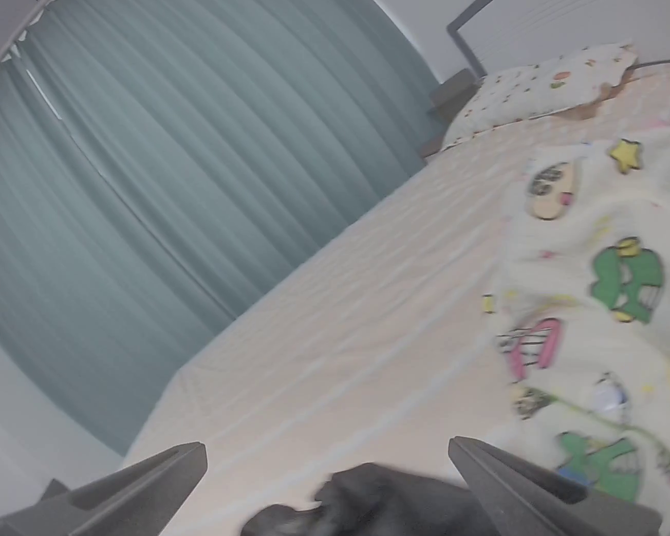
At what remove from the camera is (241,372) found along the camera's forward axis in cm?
51.3

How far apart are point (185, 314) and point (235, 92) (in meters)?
1.155

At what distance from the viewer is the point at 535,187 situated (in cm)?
15.5

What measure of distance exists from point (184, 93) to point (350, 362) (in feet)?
4.785

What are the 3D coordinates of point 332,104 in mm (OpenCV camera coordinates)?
(-6, -818, 1252)

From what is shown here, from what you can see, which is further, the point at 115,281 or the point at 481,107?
the point at 115,281

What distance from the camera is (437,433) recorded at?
16.4 cm

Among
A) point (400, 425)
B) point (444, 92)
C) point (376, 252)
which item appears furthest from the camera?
point (444, 92)

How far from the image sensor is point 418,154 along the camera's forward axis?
4.602 feet

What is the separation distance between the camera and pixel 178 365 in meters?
1.347

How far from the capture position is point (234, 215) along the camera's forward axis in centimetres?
126.2

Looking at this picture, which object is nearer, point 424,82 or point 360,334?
point 360,334

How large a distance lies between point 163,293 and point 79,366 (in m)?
0.909

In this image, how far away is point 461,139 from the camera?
3.035 ft

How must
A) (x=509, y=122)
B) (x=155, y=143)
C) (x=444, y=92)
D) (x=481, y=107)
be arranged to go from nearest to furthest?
(x=509, y=122)
(x=481, y=107)
(x=155, y=143)
(x=444, y=92)

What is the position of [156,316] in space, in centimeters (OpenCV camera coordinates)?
(-98.4, 24.1, 127.2)

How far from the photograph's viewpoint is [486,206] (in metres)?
0.406

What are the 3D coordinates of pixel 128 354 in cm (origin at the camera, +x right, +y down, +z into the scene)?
(-124.9, 47.8, 127.9)

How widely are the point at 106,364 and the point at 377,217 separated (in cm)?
178.7

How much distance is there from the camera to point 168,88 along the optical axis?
106.6 centimetres

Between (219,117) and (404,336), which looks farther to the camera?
(219,117)

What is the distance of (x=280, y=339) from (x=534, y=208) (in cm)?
48.1

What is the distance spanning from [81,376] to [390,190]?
227.6 centimetres
